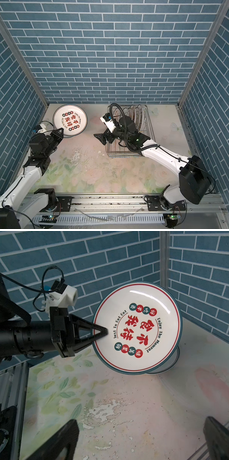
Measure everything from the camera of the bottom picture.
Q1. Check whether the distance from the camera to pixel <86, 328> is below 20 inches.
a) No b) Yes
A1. b

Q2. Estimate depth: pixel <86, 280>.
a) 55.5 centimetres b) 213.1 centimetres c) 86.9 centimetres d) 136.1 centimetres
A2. a

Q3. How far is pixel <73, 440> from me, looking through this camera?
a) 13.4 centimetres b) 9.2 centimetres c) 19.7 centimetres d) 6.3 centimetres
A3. b

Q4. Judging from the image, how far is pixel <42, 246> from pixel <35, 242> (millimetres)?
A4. 16 millimetres

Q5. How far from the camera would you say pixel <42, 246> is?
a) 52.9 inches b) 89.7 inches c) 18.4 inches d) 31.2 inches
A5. c

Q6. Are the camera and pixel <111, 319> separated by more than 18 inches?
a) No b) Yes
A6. a

